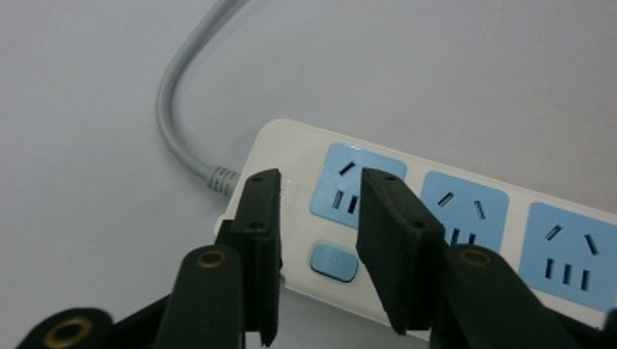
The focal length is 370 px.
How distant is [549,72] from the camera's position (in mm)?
209

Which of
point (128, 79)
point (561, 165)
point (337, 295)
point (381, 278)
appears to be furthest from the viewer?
point (128, 79)

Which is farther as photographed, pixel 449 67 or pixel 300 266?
pixel 449 67

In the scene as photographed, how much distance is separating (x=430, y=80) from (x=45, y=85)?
0.745 feet

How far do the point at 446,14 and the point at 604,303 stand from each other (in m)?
0.17

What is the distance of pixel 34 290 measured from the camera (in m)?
0.17

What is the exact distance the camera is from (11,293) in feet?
0.57

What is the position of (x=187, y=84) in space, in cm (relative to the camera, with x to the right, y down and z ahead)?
(-7.0, -5.2, 21.1)

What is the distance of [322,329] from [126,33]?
20.7cm

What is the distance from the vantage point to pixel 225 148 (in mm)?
197

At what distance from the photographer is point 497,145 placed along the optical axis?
0.640 ft

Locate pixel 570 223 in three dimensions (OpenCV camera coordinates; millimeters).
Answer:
(105, 20, 152)

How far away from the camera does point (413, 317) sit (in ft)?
0.26

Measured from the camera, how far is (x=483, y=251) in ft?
0.24

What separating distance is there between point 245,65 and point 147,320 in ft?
0.57

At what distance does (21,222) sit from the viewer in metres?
0.19

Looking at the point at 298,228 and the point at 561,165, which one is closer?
the point at 298,228

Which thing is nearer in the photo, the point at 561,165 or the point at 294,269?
the point at 294,269

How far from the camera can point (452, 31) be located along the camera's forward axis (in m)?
0.22

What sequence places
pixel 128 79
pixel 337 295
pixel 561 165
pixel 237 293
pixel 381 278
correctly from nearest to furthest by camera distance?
pixel 237 293 → pixel 381 278 → pixel 337 295 → pixel 561 165 → pixel 128 79

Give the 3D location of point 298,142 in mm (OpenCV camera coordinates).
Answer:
(-5, -14, 166)

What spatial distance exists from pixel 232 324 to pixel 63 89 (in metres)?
0.22

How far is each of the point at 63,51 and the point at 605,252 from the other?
0.979 feet
